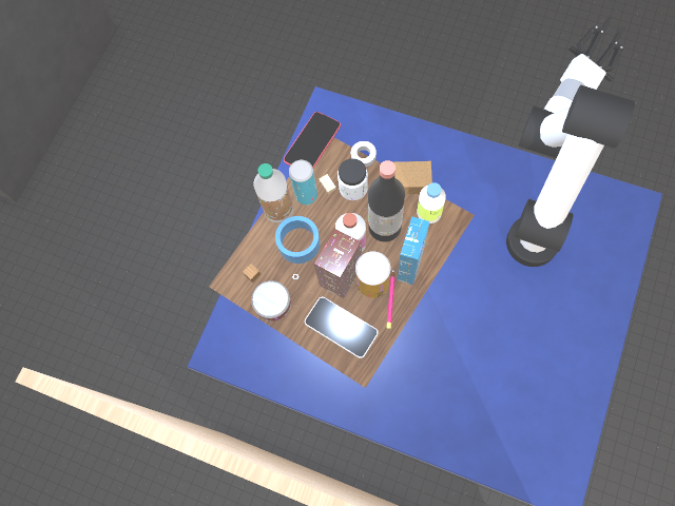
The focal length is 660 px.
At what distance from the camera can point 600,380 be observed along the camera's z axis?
54.58 inches

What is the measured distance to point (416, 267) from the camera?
4.441 ft

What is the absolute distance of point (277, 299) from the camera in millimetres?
1443

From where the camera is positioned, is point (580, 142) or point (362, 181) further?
point (362, 181)

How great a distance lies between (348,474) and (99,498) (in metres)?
0.742

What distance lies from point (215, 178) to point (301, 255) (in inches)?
36.82

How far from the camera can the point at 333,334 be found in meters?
1.438

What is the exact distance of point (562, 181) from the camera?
4.106 ft

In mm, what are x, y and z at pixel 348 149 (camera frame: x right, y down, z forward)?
(27, -250, 1594)

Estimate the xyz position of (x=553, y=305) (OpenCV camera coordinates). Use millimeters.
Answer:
(471, 114, 1444)

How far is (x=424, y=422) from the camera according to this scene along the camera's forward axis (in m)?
1.377

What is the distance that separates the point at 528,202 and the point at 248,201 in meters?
1.132

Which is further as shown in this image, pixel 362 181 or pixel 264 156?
pixel 264 156

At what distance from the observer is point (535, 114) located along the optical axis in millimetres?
1321

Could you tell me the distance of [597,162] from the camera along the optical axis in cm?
223.5

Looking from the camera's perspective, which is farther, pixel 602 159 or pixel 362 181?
pixel 602 159

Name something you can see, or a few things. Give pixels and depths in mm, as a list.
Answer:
- bottle [385,205]: 1325 mm
- phone [313,139]: 1598 mm
- box [338,263]: 1331 mm

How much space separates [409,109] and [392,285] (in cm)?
105.7
